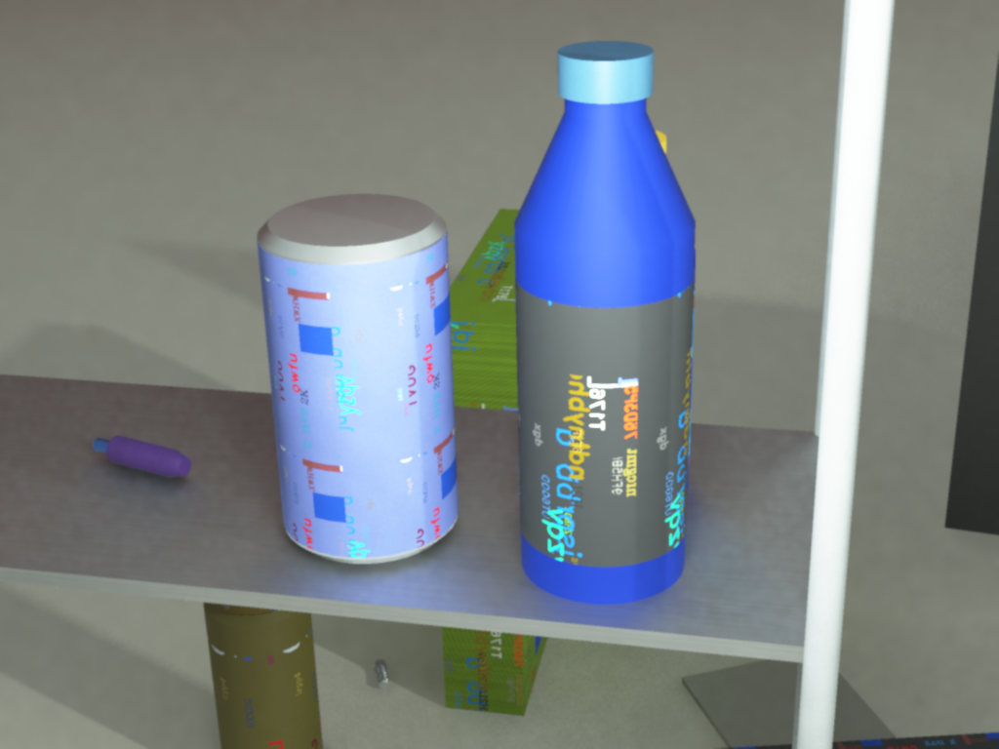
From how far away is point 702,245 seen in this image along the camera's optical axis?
1793 mm

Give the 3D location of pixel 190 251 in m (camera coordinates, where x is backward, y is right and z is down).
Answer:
(-1.817, -0.374, -0.150)

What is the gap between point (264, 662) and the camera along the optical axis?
33.94 inches

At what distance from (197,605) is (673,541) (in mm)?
656

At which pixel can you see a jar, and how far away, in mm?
(263, 677), 866 mm

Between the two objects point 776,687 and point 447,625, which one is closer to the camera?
point 447,625

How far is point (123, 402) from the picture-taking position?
0.677 metres

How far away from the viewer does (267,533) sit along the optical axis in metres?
0.566

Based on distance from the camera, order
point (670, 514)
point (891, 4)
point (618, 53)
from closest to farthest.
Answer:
point (891, 4) → point (618, 53) → point (670, 514)

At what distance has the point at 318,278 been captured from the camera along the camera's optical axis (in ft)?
1.629

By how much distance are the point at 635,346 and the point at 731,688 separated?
0.564 m

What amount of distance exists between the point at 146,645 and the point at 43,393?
0.413 m

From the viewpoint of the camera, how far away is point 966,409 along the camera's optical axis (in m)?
0.992

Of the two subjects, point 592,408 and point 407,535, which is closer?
point 592,408

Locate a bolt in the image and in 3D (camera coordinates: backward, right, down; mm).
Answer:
[380, 672], at (-1007, -80, 200)

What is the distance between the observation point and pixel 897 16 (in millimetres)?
3016

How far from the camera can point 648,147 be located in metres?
0.469

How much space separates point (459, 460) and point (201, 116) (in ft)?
6.254

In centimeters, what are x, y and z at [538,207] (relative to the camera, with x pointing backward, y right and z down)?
(-47.6, 1.2, -5.3)
